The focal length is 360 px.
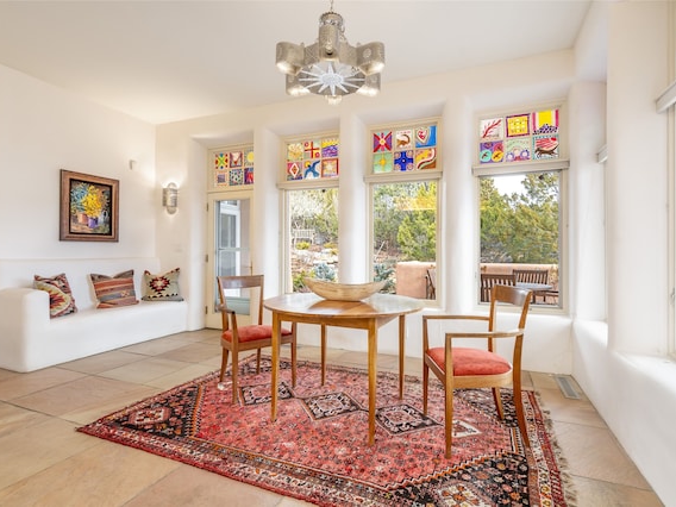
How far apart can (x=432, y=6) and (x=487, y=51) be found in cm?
86

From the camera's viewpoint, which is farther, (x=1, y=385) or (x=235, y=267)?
(x=235, y=267)

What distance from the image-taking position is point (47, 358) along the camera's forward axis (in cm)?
345

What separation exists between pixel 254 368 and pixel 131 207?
10.0 feet

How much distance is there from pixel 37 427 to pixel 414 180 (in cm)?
366

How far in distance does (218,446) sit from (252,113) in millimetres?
3833

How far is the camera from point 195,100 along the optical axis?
4.40 metres

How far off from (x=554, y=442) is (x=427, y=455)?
753 mm

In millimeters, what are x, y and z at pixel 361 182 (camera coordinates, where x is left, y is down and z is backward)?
(-271, -805, -4059)

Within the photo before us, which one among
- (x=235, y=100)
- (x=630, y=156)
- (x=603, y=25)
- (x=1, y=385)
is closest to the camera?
(x=630, y=156)

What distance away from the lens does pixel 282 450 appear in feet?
6.37

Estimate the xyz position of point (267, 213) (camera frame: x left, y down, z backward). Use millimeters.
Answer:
(871, -495, -4478)

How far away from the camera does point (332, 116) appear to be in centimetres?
406

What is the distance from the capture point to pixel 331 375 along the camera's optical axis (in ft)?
10.3

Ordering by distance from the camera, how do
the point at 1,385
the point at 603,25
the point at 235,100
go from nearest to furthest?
the point at 603,25 → the point at 1,385 → the point at 235,100

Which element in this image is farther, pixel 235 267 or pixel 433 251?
pixel 235 267

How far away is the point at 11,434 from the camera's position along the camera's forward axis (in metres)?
2.18

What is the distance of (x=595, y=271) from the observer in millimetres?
2930

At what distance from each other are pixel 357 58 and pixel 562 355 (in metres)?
3.00

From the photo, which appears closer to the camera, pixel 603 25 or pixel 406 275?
pixel 603 25

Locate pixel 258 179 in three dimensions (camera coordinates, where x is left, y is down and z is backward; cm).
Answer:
(97, -92, -446)

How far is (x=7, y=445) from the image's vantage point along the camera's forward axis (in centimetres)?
206

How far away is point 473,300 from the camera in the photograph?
3.59 meters
